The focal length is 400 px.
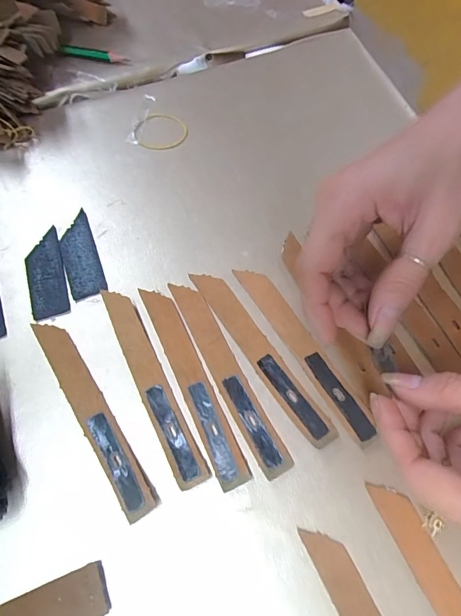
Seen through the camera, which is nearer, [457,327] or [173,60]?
[457,327]

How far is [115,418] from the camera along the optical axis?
0.227m

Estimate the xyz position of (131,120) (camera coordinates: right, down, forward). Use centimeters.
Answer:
(-7.8, -14.7, 31.5)

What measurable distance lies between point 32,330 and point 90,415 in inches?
2.65

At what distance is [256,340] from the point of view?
0.240m

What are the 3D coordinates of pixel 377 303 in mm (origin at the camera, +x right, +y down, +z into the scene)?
(76, -3, 207)

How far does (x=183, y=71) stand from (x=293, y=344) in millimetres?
257

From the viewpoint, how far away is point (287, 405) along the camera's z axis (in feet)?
0.734

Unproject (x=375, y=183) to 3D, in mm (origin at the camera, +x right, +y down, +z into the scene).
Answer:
(68, -59, 188)

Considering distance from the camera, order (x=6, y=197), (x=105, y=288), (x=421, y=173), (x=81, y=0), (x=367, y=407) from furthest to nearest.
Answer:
1. (x=81, y=0)
2. (x=6, y=197)
3. (x=105, y=288)
4. (x=367, y=407)
5. (x=421, y=173)

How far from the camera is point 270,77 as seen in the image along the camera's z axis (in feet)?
1.107

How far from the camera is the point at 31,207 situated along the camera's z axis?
0.936ft

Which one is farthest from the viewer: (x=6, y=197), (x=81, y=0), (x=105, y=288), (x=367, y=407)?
(x=81, y=0)

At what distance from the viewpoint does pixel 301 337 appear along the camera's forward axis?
240mm

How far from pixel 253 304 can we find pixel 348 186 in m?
0.092

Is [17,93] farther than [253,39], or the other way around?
[253,39]

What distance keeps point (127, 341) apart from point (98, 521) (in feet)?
0.315

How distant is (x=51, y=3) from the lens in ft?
1.109

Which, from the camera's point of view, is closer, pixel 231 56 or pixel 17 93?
pixel 17 93

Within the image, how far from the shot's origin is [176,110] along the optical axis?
12.90 inches

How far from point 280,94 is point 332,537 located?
0.316 meters

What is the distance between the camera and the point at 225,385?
0.749 feet

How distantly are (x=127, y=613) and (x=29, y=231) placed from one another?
23.1 centimetres
